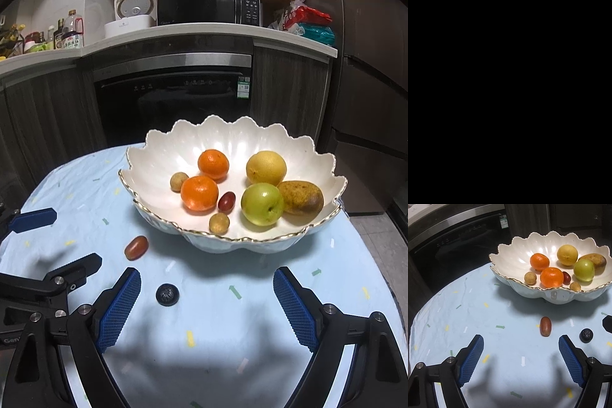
**Question:** Which is further into the scene, the surface at [426, 264] or the red-brown oval fruit at pixel [545, 326]? Format: JSON
**Answer:** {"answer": "surface at [426, 264]"}

**Question:** Estimate the distance that separates the light blue cloth at pixel [483, 309] and the white scalloped bowl at pixel [514, 257]. In centimeters, please. Format: JSON
**Answer:** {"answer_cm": 16.3}

**Question:** Is the white scalloped bowl at pixel [514, 257] farther from the camera than the surface at [466, 228]? Format: JSON
**Answer:** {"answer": false}

**Question:** What's the additional depth of the light blue cloth at pixel [483, 309] compared with the dark berry at pixel [586, 335]? In centimeters, please. Format: JSON
**Answer:** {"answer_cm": 9.1}

**Question:** The surface at [465, 367] or the surface at [537, 270], farther from camera? Format: JSON
**Answer:** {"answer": "surface at [537, 270]"}

**Question:** If you measured from the camera, would the surface at [443, 329] or the surface at [500, 284] be closer? Format: JSON
**Answer:** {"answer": "surface at [443, 329]"}

**Question:** Does the surface at [576, 256] lie beyond 60 cm of the camera? Format: JSON
**Answer:** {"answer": false}

